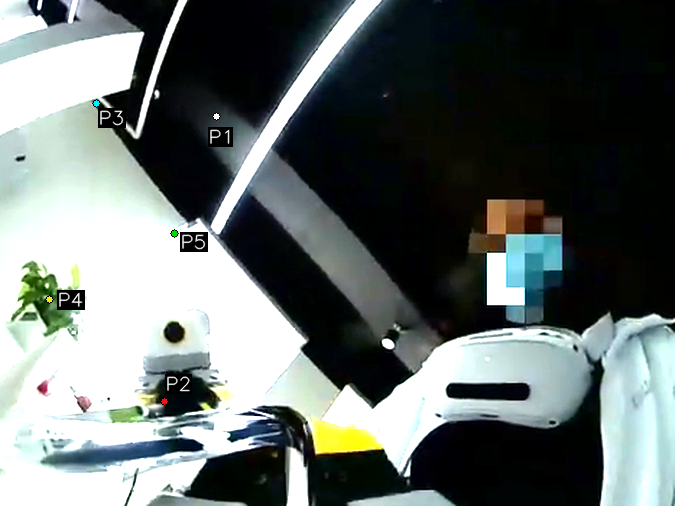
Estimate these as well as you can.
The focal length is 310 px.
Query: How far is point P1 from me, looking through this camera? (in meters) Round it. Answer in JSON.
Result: {"answer_m": 2.5}
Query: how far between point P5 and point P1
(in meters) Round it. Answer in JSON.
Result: {"answer_m": 1.2}
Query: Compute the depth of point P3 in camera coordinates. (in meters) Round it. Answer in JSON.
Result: {"answer_m": 2.7}
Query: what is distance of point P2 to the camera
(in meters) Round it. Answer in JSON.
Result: {"answer_m": 0.2}
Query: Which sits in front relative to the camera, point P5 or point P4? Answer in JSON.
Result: {"answer": "point P4"}
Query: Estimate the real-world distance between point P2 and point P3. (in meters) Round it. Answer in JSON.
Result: {"answer_m": 4.4}
